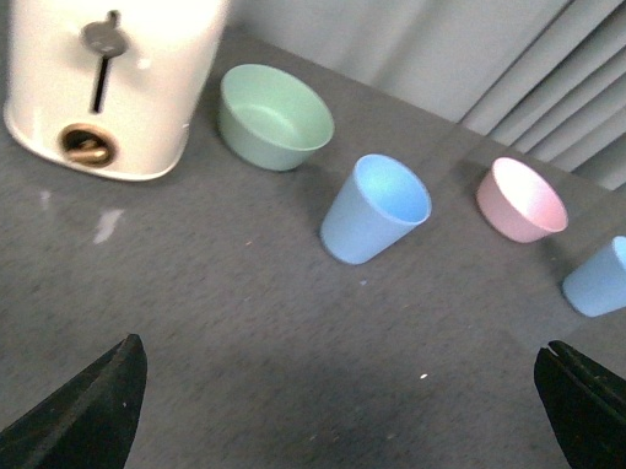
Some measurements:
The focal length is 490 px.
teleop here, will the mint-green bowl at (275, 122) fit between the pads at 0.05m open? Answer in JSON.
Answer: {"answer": false}
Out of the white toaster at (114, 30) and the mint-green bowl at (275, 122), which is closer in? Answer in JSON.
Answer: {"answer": "white toaster"}
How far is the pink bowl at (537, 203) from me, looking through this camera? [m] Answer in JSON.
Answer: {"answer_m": 0.654}
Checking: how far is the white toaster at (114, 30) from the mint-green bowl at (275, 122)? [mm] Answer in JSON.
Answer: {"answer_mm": 271}
